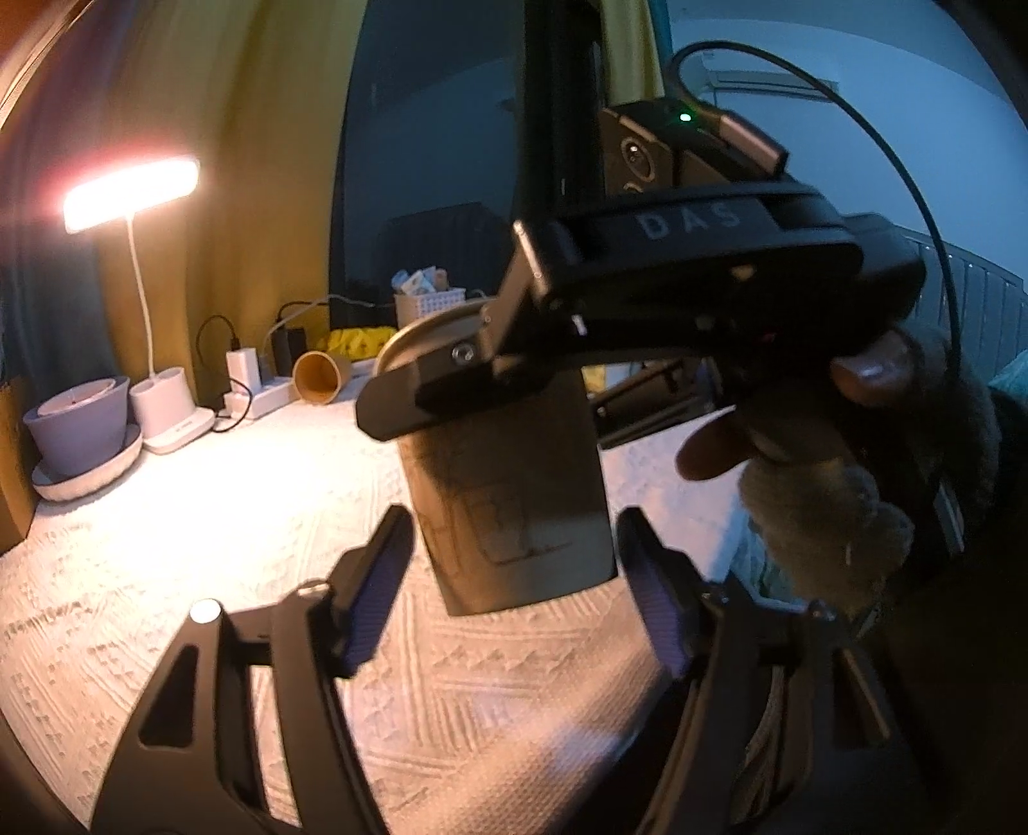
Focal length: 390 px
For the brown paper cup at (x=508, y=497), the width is 2.0 inches.
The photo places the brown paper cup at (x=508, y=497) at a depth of 3.8 inches.
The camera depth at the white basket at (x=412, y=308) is 24.3 inches.
